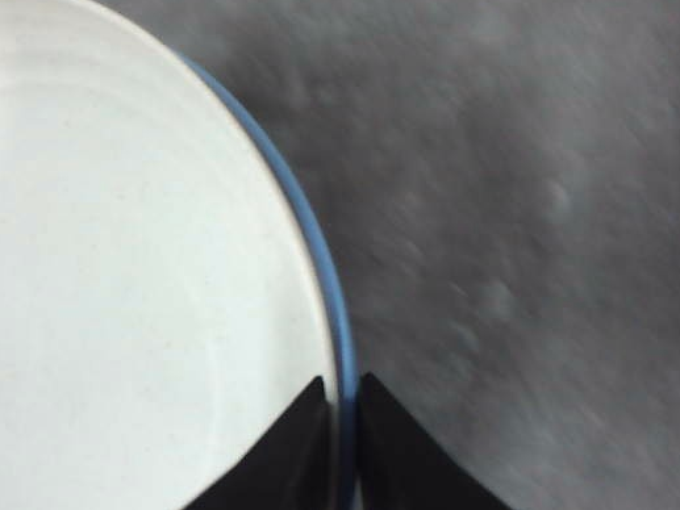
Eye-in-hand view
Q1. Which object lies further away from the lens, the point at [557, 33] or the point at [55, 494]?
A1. The point at [557, 33] is the farther one.

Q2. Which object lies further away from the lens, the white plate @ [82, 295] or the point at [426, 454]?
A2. The white plate @ [82, 295] is the farther one.

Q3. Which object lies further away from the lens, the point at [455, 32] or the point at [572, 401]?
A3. The point at [455, 32] is the farther one.

